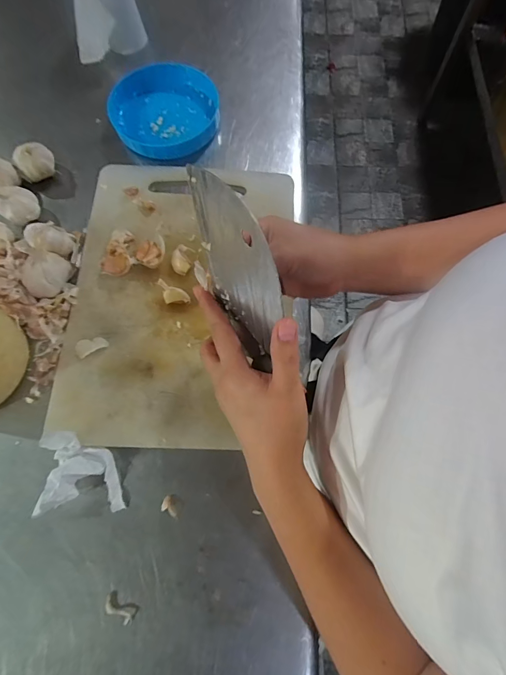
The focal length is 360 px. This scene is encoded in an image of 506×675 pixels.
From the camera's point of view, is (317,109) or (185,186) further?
(317,109)

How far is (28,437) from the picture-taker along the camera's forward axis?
38.7 centimetres

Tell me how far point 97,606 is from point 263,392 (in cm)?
26.3

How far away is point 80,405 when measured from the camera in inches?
14.75

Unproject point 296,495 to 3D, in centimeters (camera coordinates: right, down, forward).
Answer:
(3.2, 11.2, 24.8)

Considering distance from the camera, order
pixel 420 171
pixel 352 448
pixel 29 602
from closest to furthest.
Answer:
pixel 352 448 → pixel 29 602 → pixel 420 171

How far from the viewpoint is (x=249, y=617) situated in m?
0.320

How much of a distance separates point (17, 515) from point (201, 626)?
0.671 feet

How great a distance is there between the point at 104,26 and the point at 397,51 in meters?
2.016

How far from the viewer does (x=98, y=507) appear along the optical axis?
13.95 inches

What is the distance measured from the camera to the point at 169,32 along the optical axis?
61.7cm

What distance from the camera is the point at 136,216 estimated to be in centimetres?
46.0

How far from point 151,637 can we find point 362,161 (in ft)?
6.010

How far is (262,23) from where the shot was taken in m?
0.595

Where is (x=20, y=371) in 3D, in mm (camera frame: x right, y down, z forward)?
(-241, 38, 400)

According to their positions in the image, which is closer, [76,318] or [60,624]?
[60,624]

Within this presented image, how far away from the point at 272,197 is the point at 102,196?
8.23 inches

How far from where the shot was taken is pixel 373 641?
0.756ft

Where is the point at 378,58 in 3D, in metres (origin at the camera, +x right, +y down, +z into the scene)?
(0.671, -1.459, 1.920)

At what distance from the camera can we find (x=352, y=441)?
0.807ft

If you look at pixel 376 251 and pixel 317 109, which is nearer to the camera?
pixel 376 251

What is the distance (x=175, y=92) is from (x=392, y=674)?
67.5cm

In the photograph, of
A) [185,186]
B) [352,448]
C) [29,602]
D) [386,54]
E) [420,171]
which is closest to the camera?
[352,448]
